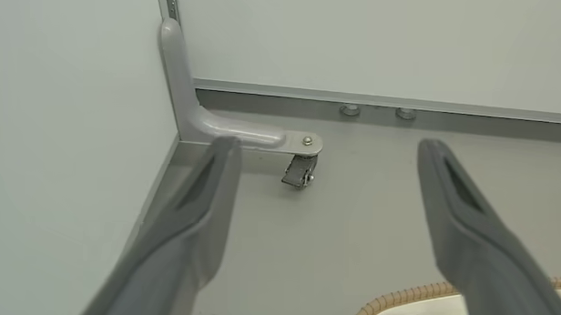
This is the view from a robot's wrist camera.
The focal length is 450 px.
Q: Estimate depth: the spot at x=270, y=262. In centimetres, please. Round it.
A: Roughly 60 cm from the viewpoint.
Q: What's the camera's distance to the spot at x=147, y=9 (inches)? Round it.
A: The spot at x=147, y=9 sits about 19 in away.
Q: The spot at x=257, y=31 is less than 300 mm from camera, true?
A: No.
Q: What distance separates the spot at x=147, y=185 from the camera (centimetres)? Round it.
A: Its depth is about 56 cm.
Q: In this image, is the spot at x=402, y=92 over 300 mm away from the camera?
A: Yes.
